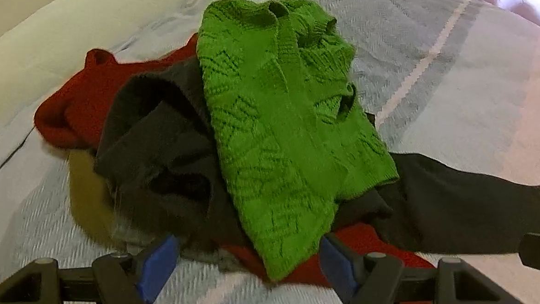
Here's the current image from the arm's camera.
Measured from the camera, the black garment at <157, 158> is 37 centimetres away.
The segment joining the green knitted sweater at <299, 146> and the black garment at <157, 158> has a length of 17 centimetres.
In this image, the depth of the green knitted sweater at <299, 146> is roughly 43 centimetres.
